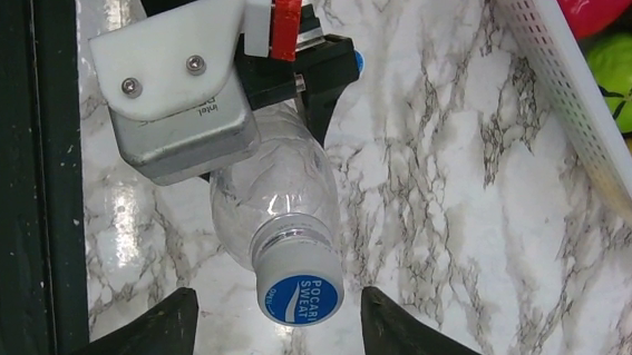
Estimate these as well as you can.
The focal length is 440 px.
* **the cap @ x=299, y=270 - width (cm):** 2.9
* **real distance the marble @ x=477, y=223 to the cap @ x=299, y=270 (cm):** 35.1
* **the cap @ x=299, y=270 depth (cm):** 14.1
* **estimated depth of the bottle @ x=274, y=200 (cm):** 16.8
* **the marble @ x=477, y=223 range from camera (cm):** 44.0
